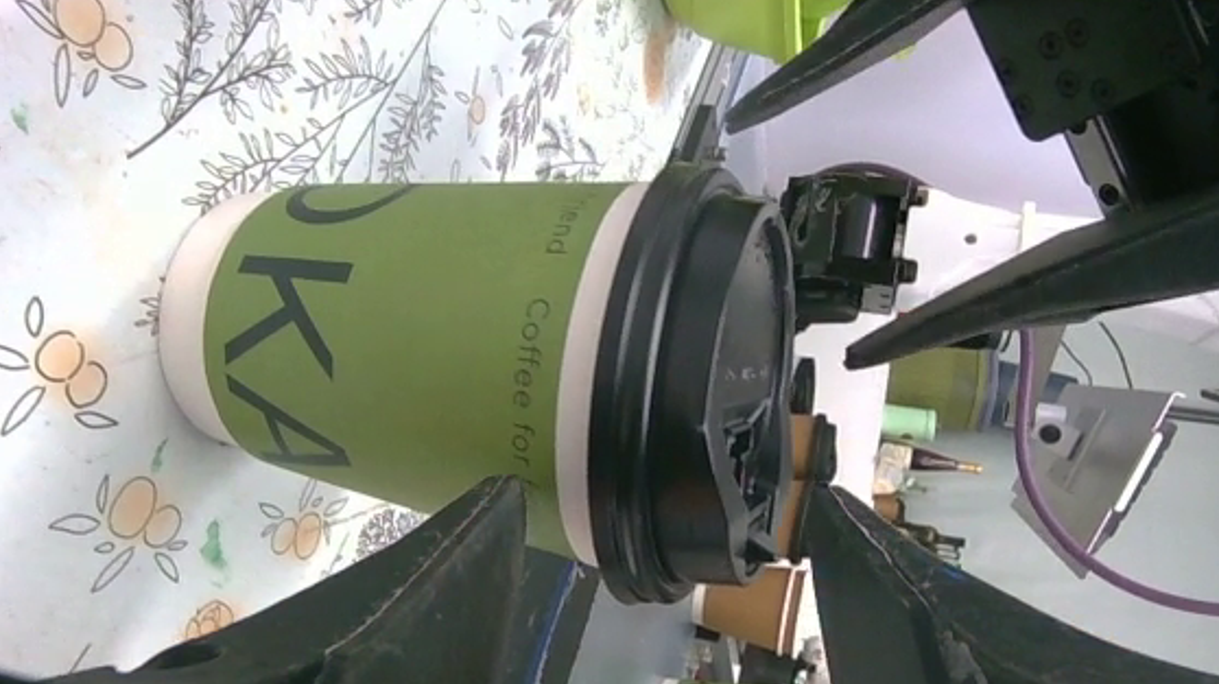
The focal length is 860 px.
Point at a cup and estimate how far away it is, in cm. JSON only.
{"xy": [400, 344], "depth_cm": 15.7}
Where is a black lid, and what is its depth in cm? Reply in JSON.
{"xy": [687, 429], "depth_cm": 14.2}
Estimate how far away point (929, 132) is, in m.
0.779
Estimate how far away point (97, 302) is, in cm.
16.3
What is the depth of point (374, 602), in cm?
8.9
